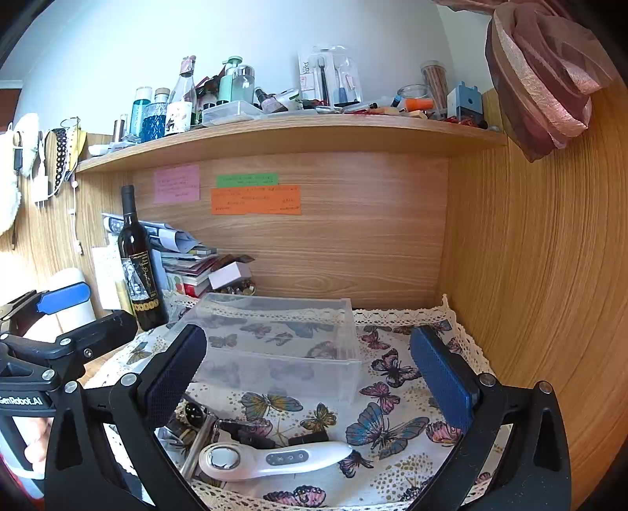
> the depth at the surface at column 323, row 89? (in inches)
Roughly 14.9 inches.
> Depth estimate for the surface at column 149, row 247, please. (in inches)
Roughly 15.6 inches.
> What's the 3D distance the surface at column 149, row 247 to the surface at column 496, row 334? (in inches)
Roughly 23.8 inches.
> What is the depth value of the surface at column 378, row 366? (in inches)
Roughly 13.1 inches.
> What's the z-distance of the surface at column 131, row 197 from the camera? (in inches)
Roughly 13.9 inches.
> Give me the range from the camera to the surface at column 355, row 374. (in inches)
Roughly 10.3 inches.
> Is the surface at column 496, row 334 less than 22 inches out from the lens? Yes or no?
Yes.
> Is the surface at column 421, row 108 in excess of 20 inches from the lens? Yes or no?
No.
